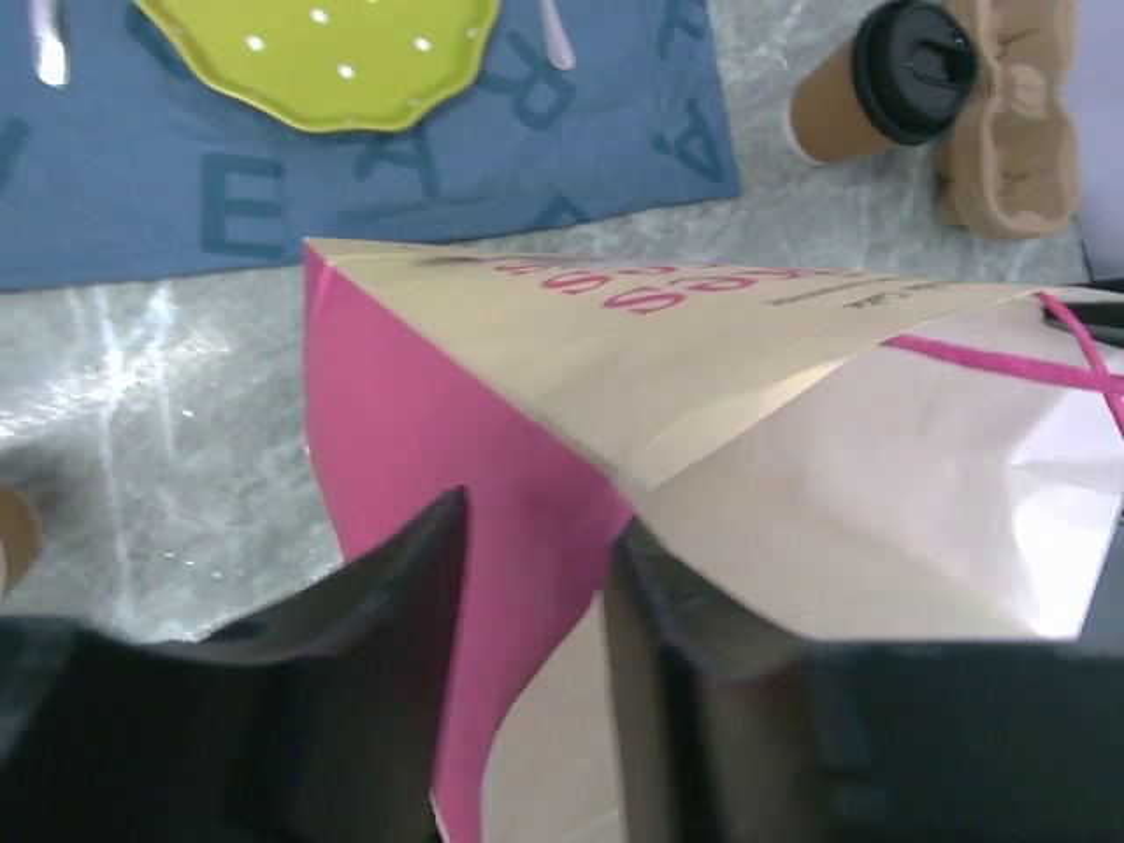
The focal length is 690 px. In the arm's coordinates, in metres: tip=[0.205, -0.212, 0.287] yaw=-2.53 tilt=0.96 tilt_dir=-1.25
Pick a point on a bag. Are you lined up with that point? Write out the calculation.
Bag: at (868, 490)
Spot straight below the gripper: (532, 507)
Gap right in the image ≈ 0.176 m
Gap up in the image ≈ -0.005 m, ignoring height (the point only appears above the landing spot because of the viewpoint)
Image right, in the arm's axes = (cos(yaw), sin(yaw)) = (cos(-2.53), sin(-2.53)) = (-0.819, -0.574)
Image up, in the arm's axes = (-sin(yaw), cos(yaw)) = (0.574, -0.819)
Move = gap right * image right + gap up * image up = 0.176 * (-0.819, -0.574) + (-0.005) * (0.574, -0.819) = (-0.147, -0.097) m
Target = tip + move = (0.205, -0.212) + (-0.147, -0.097) = (0.058, -0.309) m
Length of the move = sqrt((-0.147)^2 + (-0.097)^2) = 0.176 m
Lined up (within 0.02 m)? 0.176 >= 0.02, so no
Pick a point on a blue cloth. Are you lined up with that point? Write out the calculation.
Blue cloth: at (137, 174)
Spot straight below the gripper: (532, 507)
Gap right in the image ≈ -0.125 m
Gap up in the image ≈ 0.152 m
Image right, in the arm's axes = (cos(yaw), sin(yaw)) = (cos(-2.53), sin(-2.53)) = (-0.819, -0.574)
Image up, in the arm's axes = (-sin(yaw), cos(yaw)) = (0.574, -0.819)
Move = gap right * image right + gap up * image up = -0.125 * (-0.819, -0.574) + 0.152 * (0.574, -0.819) = (0.190, -0.053) m
Target = tip + move = (0.205, -0.212) + (0.190, -0.053) = (0.395, -0.265) m
Length of the move = sqrt(0.190^2 + (-0.053)^2) = 0.197 m
Lined up (within 0.02 m)? 0.197 >= 0.02, so no
